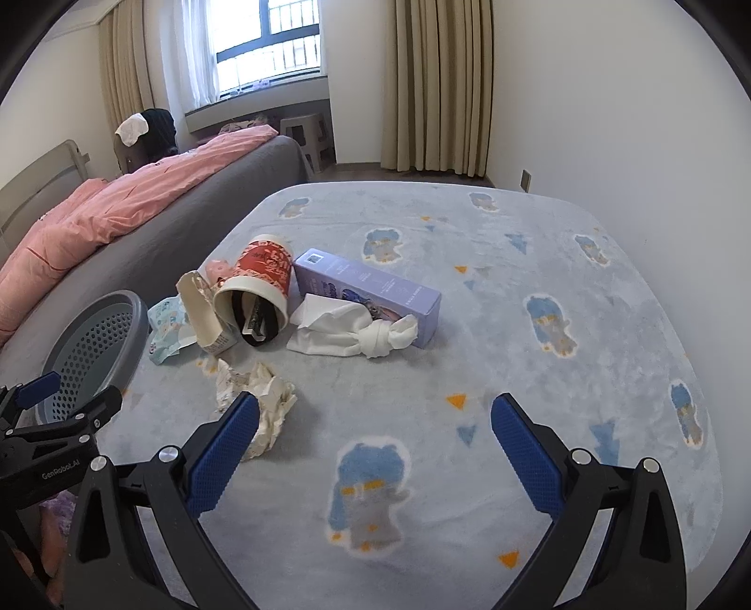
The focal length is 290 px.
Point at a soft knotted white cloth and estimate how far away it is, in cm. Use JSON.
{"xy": [332, 327], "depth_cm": 24.4}
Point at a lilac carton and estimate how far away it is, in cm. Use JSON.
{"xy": [324, 274], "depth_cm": 26.7}
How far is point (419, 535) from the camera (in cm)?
14.4
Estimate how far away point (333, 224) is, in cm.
42.4
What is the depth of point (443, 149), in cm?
162.6
